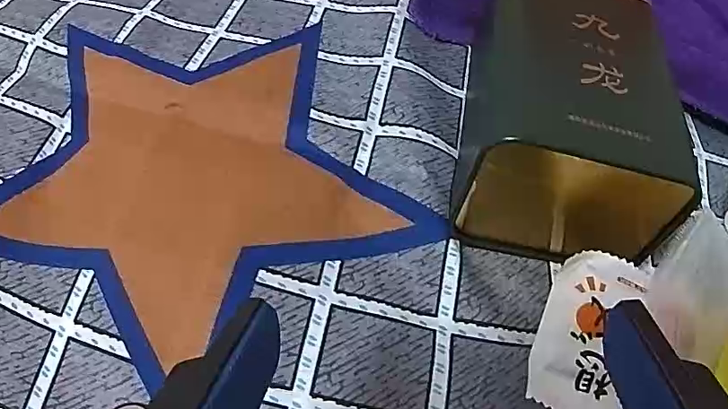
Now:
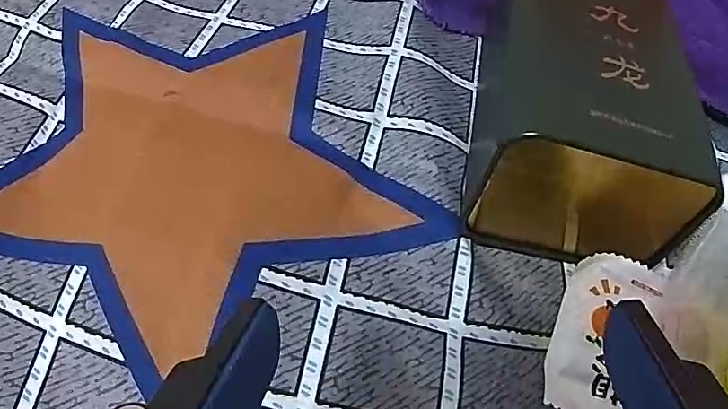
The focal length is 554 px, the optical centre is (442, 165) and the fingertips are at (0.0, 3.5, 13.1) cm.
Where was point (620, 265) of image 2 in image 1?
[606, 262]
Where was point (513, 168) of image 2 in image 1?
[500, 171]
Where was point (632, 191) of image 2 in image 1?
[619, 192]
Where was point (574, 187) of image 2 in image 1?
[560, 189]
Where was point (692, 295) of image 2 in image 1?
[677, 293]
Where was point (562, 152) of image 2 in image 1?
[546, 155]
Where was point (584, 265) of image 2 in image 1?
[570, 263]
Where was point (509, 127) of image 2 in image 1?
[492, 133]
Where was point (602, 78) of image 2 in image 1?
[582, 84]
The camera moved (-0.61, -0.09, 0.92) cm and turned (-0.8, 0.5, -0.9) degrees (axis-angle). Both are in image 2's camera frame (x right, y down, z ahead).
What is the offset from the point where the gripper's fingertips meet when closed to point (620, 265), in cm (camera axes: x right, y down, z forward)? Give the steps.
Match in image 1: (606, 262)
Lens distortion: too large to triangulate
Depth by eye ≈ 17.0 cm
Right of the camera ≈ 5.8 cm
Down from the camera ≈ 3.2 cm
From the fingertips = (right, down, depth) − fingertips = (5.8, 3.2, 17.0) − (0.0, 3.5, 13.1) = (5.8, -0.3, 3.9) cm
Between the fingers? no
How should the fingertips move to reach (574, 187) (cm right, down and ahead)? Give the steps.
Match in image 1: (560, 189)
Lens distortion: too large to triangulate
Depth by eye ≈ 17.3 cm
Right of the camera = (x − centre x) × depth ÷ focal length = (574 − 442) × 17.3 ÷ 554 = 4.1 cm
Down from the camera = (y − centre y) × depth ÷ focal length = (187 − 165) × 17.3 ÷ 554 = 0.7 cm
From the fingertips = (right, down, depth) − fingertips = (4.1, 0.7, 17.3) − (0.0, 3.5, 13.1) = (4.1, -2.8, 4.2) cm
Between the fingers? no
